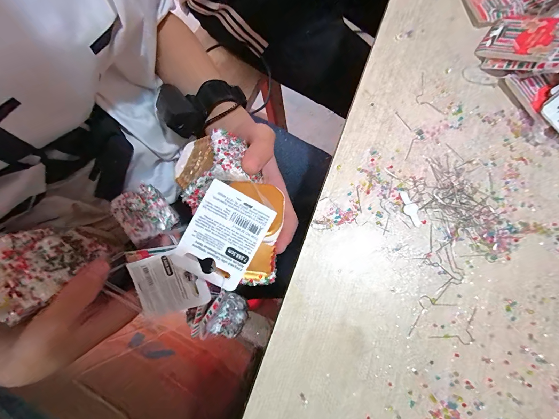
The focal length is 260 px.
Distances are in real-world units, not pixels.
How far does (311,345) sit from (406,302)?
0.263 ft

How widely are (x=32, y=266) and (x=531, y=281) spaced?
1.229ft

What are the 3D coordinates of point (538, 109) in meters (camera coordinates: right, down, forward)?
(0.227, -0.088, 0.231)

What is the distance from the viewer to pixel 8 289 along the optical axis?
18.5 centimetres

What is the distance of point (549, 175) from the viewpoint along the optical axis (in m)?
0.225

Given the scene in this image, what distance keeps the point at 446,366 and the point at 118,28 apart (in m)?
0.359

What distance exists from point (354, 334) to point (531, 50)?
28.0 centimetres

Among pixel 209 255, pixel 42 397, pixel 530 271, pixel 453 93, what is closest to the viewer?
pixel 209 255

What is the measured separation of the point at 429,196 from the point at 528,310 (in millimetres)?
111

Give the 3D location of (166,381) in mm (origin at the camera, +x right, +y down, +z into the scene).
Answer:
(-171, 260, 398)

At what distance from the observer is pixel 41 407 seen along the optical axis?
0.857ft

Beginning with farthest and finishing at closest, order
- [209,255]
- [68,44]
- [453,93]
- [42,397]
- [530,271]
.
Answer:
[42,397], [453,93], [530,271], [68,44], [209,255]

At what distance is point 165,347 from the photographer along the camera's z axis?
486 mm

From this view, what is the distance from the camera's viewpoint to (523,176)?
0.739 ft

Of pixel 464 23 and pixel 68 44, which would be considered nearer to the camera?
pixel 68 44

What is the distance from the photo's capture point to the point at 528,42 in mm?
230

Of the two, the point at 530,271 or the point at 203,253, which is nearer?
the point at 203,253

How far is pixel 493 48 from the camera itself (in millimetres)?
244

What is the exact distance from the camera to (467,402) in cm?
18.8

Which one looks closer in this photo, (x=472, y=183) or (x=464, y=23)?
(x=472, y=183)

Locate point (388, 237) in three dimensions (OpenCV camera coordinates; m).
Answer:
(0.087, 0.023, 0.212)

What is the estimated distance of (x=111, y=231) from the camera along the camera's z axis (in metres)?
0.299

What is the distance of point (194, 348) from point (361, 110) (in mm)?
550
